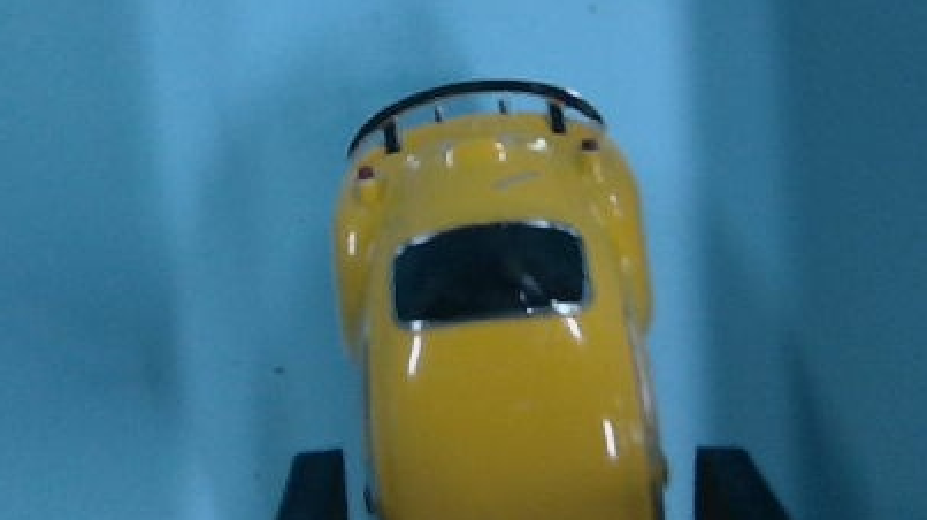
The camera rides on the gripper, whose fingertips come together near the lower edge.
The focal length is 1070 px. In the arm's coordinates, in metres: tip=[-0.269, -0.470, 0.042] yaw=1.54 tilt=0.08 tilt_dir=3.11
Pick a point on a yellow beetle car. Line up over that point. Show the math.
Yellow beetle car: at (493, 272)
Spot straight below the gripper: (518, 509)
Gap right in the picture: about -0.003 m
Gap up in the picture: about 0.039 m
Picture right, in the arm's axes = (cos(yaw), sin(yaw)) = (cos(1.54), sin(1.54)) = (0.031, 1.000)
Picture up, in the arm's axes = (-sin(yaw), cos(yaw)) = (-1.000, 0.031)
Move = gap right * picture right + gap up * picture up = -0.003 * (0.031, 1.000) + 0.039 * (-1.000, 0.031) = (-0.039, -0.002) m
Goal = tip + move = (-0.269, -0.470) + (-0.039, -0.002) = (-0.308, -0.472) m
Length of the move = sqrt((-0.039)^2 + (-0.002)^2) = 0.039 m
Lined up to begin with (within 0.02 m)? 0.039 >= 0.02, so no
